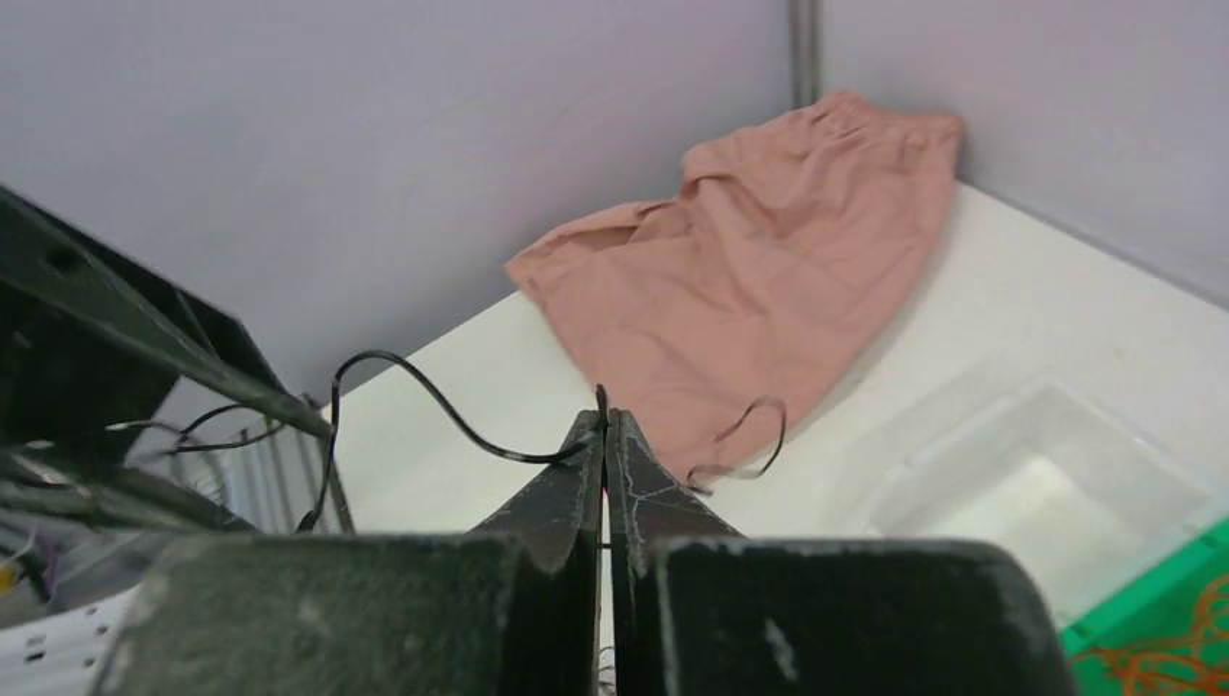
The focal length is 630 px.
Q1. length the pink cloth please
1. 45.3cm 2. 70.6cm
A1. 1

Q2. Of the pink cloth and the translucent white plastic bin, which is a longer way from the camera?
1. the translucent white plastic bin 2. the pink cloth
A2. 2

